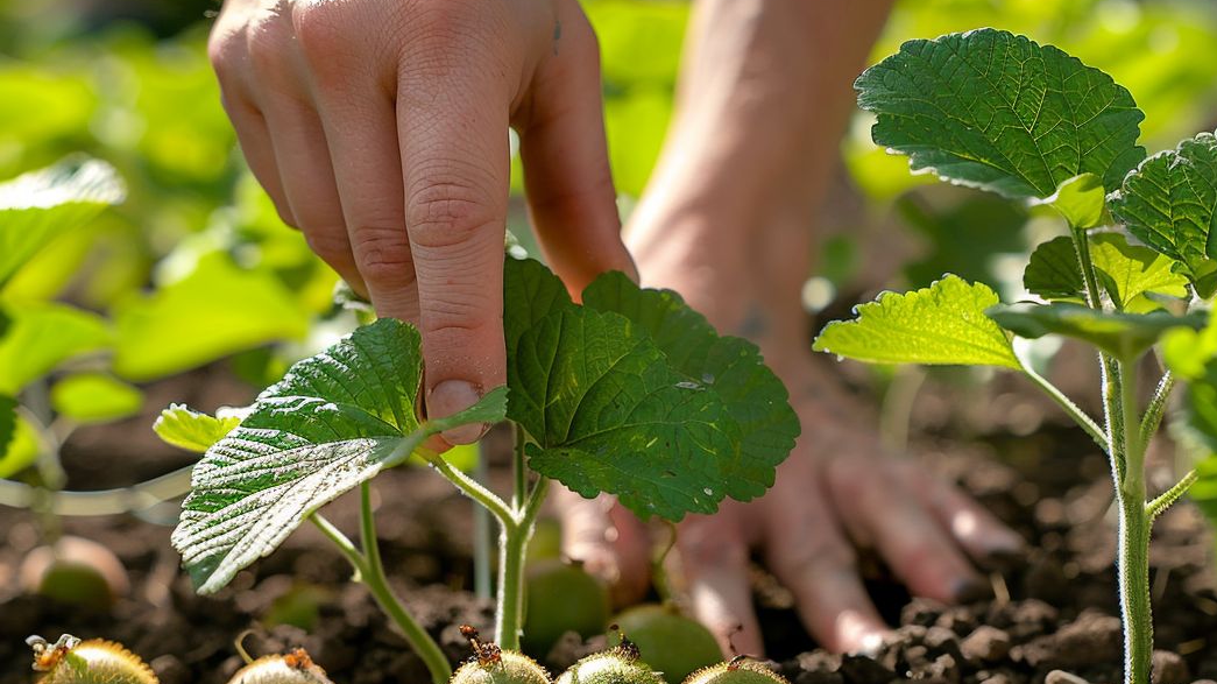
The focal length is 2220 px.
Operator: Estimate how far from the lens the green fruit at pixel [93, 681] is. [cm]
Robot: About 50.8 cm.
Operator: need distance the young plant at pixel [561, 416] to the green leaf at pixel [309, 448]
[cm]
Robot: About 6.0 cm.
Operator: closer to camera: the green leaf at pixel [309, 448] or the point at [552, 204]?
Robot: The green leaf at pixel [309, 448].
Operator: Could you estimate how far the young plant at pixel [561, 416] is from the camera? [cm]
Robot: About 49.1 cm.
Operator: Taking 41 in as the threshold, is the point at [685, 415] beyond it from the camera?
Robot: No.
